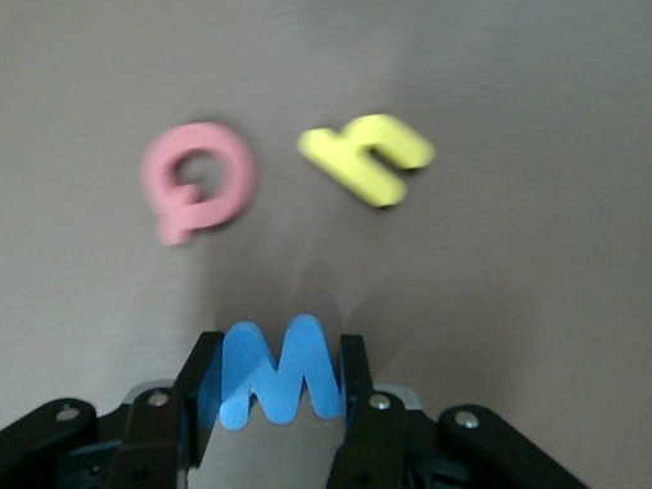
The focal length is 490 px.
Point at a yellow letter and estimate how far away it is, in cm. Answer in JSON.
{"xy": [366, 157], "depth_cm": 15.7}
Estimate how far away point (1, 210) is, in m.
0.164
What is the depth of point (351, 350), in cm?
14.7
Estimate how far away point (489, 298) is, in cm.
15.6
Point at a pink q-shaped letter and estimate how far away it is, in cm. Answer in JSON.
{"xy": [198, 180], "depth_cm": 16.0}
